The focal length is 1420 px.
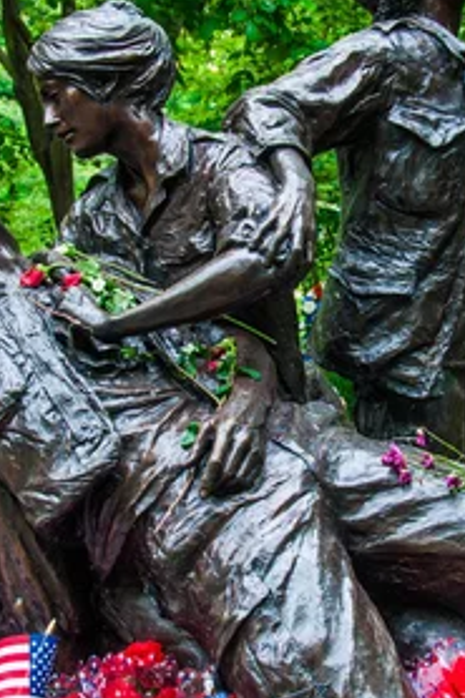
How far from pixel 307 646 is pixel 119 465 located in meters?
0.64

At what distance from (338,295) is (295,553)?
112cm

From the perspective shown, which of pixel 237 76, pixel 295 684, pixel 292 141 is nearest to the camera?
pixel 295 684

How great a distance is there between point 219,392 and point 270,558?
0.50m

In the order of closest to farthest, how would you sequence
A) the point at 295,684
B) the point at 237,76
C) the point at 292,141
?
the point at 295,684, the point at 292,141, the point at 237,76

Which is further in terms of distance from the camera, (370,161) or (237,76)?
(237,76)

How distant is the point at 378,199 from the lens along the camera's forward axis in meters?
3.93

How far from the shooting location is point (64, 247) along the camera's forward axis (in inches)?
144

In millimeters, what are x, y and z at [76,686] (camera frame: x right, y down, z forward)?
(-355, 771, 3240)

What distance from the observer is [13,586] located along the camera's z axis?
3.33m

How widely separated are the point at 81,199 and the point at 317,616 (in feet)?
4.67

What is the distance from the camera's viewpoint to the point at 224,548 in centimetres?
308

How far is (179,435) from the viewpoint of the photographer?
3303 millimetres

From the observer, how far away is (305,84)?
3648 mm

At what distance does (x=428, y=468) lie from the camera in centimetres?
338

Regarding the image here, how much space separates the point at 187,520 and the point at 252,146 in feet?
3.11

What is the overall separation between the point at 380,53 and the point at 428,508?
127 centimetres

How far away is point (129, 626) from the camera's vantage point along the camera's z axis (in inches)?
132

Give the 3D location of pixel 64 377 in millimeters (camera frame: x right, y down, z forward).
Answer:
(-391, 67, 3313)

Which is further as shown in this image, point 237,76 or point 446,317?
point 237,76

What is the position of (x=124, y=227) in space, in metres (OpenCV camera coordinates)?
(-0.28, -0.31, 3.67)

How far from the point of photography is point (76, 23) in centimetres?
342

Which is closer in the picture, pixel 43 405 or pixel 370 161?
pixel 43 405
